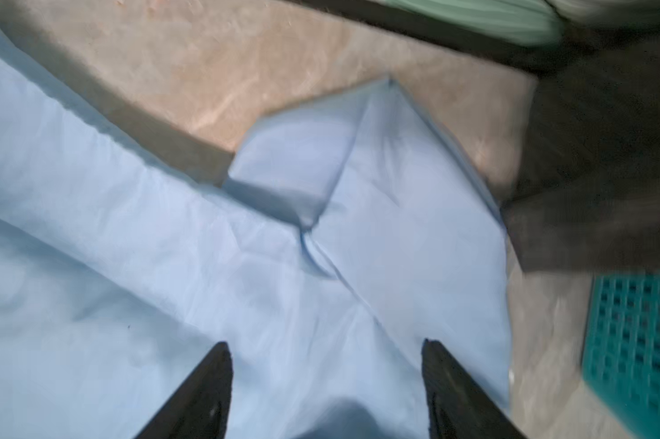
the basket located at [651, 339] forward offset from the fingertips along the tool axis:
6.5 centimeters.
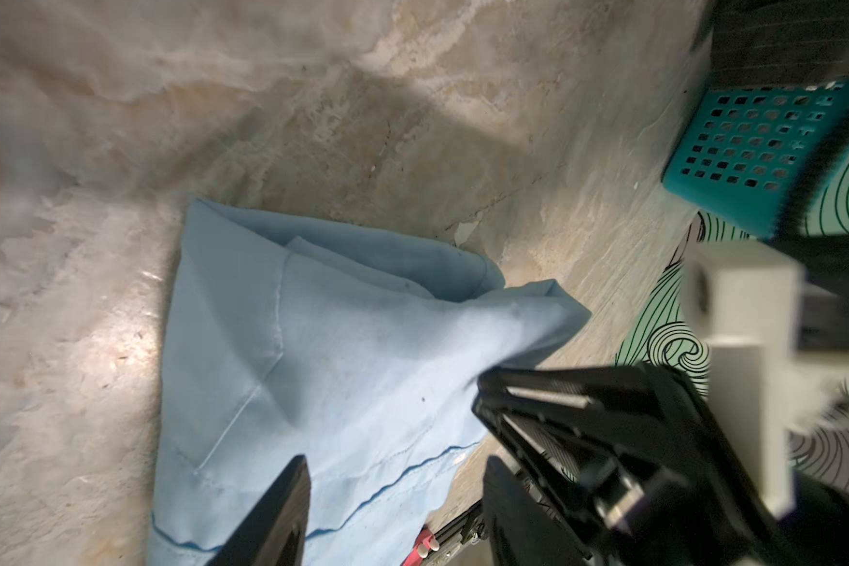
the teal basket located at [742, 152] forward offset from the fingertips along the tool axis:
25.4 centimeters.
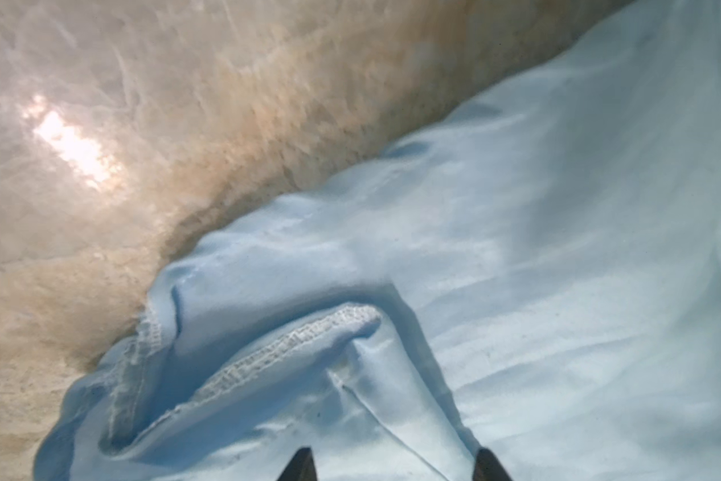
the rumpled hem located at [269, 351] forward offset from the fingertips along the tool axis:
3.3 centimeters.
